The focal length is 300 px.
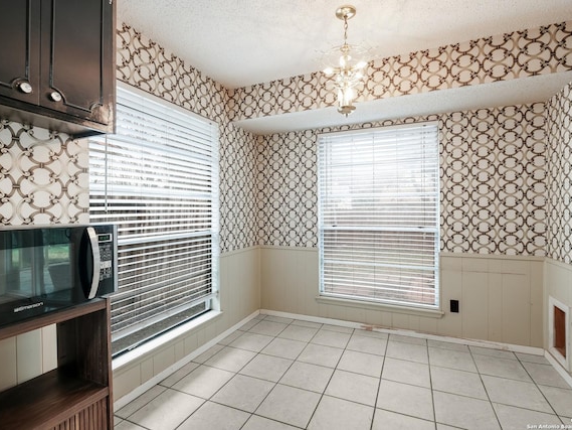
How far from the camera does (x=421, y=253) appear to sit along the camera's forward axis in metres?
3.24

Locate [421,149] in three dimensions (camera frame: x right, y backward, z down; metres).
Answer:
(1.46, -3.21, -0.70)

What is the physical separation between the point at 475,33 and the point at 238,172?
254 centimetres

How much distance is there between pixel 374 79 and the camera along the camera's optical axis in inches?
106

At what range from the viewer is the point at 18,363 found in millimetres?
1496

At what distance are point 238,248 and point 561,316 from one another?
3.15m

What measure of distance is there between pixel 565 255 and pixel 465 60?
176cm

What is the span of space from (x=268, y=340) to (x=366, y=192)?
1.95 meters

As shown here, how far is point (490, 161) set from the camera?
2.91 metres

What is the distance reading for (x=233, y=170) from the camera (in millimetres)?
3465

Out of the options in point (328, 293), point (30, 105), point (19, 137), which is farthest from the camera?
point (328, 293)

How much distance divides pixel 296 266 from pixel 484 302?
6.71ft

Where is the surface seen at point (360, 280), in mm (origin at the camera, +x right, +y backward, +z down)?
(876, -3529, 767)

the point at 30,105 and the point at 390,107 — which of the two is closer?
the point at 30,105

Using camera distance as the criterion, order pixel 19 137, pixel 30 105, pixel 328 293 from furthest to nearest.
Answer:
1. pixel 328 293
2. pixel 19 137
3. pixel 30 105

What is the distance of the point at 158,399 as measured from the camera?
2231 mm

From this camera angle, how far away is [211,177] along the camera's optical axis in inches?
124

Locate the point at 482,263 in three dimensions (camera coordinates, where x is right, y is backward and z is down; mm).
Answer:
(1948, -2963, 479)

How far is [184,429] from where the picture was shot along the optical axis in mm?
1916

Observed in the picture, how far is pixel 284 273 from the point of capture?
3.90 m

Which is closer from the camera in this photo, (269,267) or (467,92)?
(467,92)

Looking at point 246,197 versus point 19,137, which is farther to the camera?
point 246,197

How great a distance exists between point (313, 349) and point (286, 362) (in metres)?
0.36
